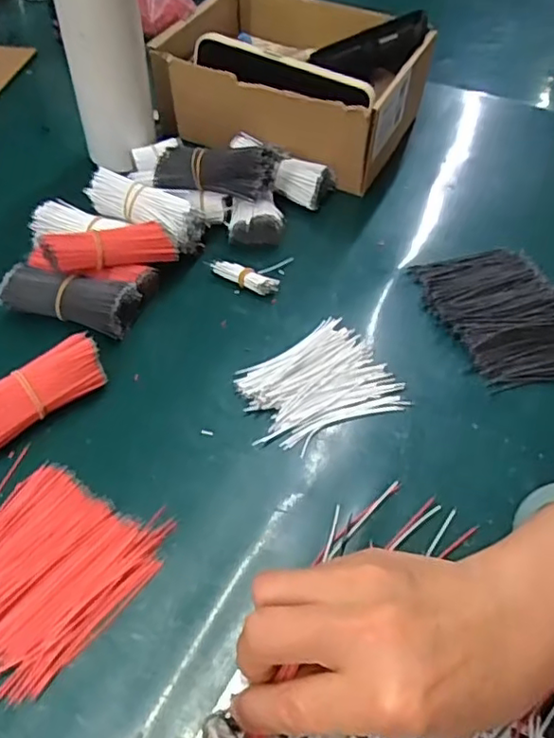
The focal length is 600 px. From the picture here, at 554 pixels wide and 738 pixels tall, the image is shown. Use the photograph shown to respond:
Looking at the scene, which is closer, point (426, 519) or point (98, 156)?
point (426, 519)

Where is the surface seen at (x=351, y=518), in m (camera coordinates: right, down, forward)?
(0.041, 0.083, 0.343)

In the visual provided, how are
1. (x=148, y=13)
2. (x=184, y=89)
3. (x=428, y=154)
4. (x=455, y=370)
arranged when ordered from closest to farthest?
1. (x=455, y=370)
2. (x=184, y=89)
3. (x=428, y=154)
4. (x=148, y=13)

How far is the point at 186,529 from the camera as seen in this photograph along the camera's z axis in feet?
1.104

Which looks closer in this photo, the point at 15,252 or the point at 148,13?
the point at 15,252

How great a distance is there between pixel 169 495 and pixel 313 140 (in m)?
0.316

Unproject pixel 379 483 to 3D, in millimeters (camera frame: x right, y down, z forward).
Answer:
(59, 66, 358)

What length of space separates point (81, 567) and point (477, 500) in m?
0.220

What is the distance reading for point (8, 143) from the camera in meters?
0.557

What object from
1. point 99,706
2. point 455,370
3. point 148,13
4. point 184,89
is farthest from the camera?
point 148,13

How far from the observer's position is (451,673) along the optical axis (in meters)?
0.231

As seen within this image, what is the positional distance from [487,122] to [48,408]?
50.4cm

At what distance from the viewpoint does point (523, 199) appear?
0.550 metres

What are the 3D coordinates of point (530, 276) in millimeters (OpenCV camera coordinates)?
(189, -70, 457)

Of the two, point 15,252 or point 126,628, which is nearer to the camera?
point 126,628

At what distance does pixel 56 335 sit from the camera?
1.338 ft

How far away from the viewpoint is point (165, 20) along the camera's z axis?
24.91 inches

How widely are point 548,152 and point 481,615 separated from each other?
48.5cm

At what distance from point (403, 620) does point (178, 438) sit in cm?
18.2

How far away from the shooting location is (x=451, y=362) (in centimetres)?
41.4

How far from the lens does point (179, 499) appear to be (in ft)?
1.139

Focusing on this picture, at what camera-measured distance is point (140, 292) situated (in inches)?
16.57

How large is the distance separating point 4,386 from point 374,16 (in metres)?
0.461
